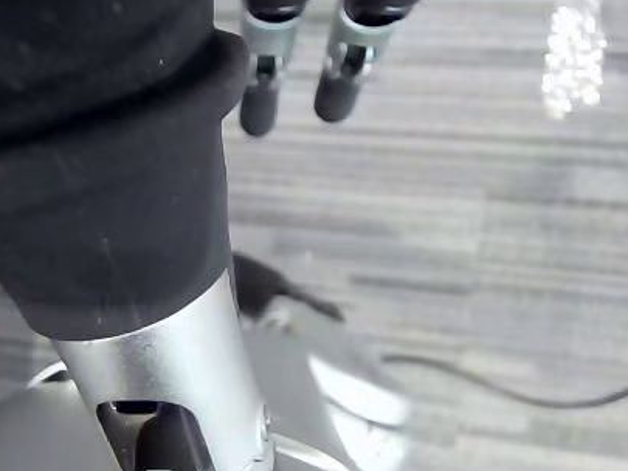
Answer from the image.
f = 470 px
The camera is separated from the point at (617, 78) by 22.7 inches.
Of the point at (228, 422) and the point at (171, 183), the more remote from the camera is the point at (228, 422).
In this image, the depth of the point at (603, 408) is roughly 23.0 inches.
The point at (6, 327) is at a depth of 23.3 inches.
